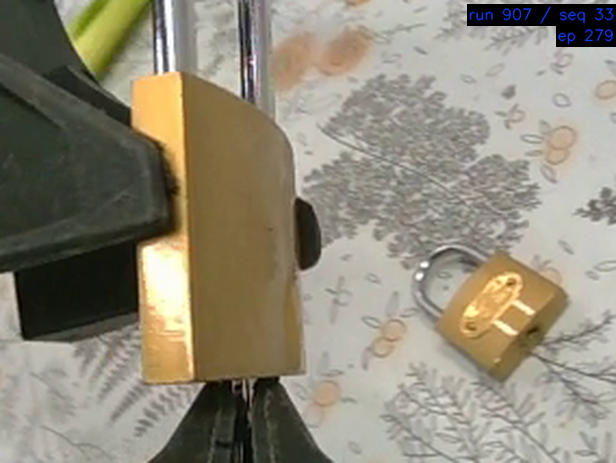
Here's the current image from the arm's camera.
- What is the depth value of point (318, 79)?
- The camera is 43.6 centimetres from point (318, 79).
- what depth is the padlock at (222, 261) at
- 12.6 centimetres from the camera.
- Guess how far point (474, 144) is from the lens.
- Depth: 35.4 centimetres.
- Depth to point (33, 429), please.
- 43.7 centimetres from the camera.
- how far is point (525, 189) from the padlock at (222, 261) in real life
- Close to 22.3 centimetres.
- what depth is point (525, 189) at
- Its depth is about 32.7 centimetres.
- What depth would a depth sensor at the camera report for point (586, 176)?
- Roughly 31.5 centimetres.
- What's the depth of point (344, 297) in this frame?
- Looks like 35.4 centimetres.
